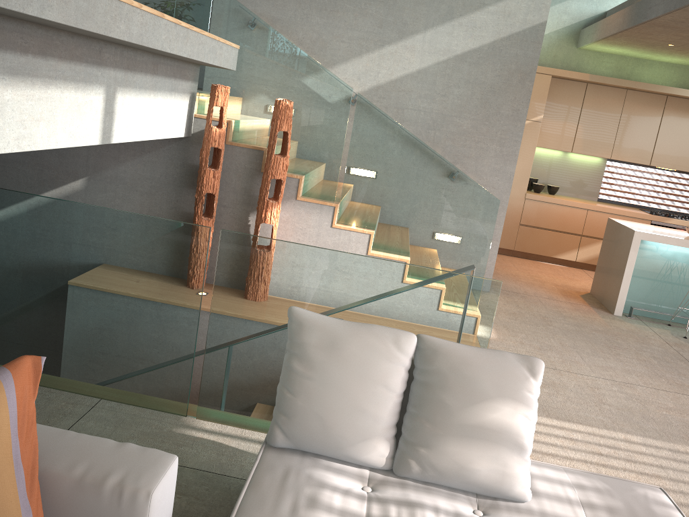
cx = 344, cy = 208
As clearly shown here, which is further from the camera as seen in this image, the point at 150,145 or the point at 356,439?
the point at 150,145

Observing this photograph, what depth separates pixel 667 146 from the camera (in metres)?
7.98

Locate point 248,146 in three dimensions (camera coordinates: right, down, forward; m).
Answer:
(-0.77, -0.50, 4.80)

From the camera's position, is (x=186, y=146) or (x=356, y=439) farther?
(x=186, y=146)

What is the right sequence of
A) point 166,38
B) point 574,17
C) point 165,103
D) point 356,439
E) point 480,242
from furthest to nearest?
point 574,17
point 480,242
point 165,103
point 166,38
point 356,439

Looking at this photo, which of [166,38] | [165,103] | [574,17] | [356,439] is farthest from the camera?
[574,17]

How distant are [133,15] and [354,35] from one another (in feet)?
11.0

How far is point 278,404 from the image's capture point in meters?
2.14

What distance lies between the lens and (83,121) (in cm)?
316

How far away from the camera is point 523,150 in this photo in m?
7.96

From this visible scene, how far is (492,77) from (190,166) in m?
3.06

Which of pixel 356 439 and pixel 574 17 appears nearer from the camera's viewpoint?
pixel 356 439

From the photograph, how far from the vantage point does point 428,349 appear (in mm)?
2163

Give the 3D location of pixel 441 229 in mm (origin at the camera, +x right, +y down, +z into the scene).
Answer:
(786, 168, 4840)

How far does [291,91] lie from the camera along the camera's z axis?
4.79 metres

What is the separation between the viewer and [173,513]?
230 cm

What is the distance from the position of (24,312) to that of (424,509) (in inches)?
86.1

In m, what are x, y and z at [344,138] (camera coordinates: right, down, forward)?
(0.00, -0.57, 4.81)

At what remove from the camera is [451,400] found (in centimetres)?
208

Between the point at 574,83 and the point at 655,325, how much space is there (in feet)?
11.4

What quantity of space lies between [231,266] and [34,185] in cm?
308

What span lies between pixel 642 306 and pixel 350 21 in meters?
4.23

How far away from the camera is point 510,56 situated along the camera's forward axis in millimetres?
5846
